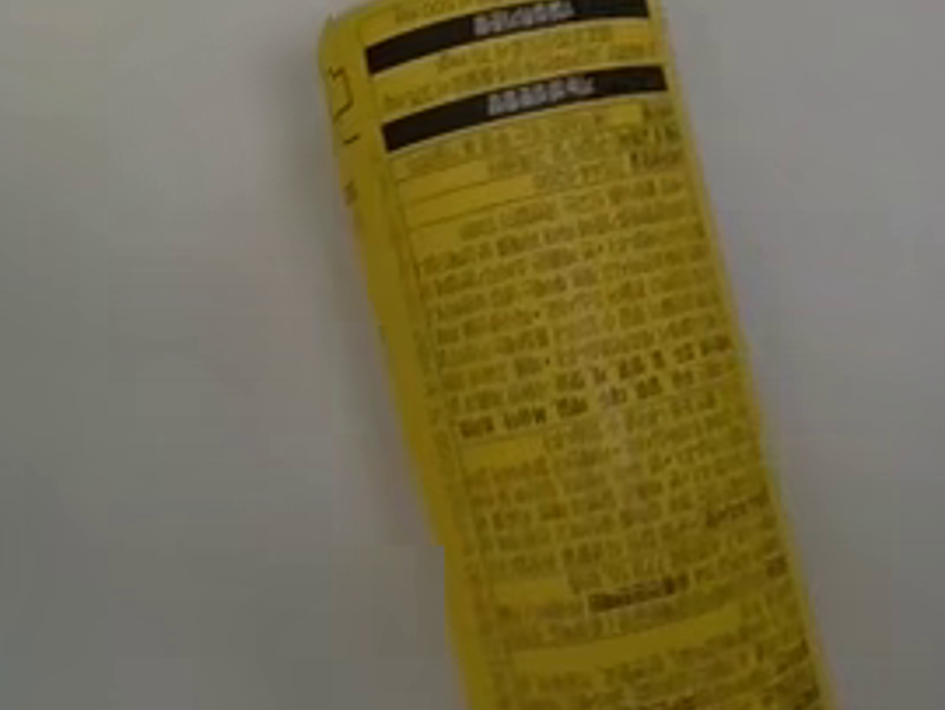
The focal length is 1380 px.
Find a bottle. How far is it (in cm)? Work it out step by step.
Pixel: (589, 421)
Edge pixels: (445, 610), (784, 525)
Size in pixels = √((784 − 445)² + (610 − 525)²) = 349 px
Real size ≈ 5.9 cm
Depth = focal length × real size ÷ size in pixels = 1380 × 5.9 ÷ 349 = 23.3 cm
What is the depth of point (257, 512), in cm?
28.4
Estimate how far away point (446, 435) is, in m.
0.228
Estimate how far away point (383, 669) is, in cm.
27.8
